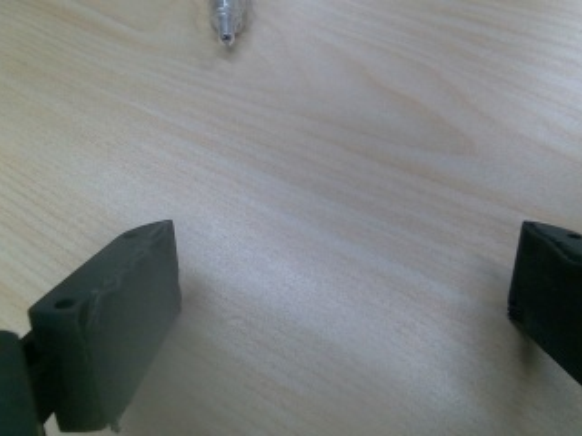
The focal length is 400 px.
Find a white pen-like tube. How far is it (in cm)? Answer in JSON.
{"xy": [226, 28], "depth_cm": 13.8}
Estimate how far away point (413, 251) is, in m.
0.107
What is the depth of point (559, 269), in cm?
7.4
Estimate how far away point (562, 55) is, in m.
0.142
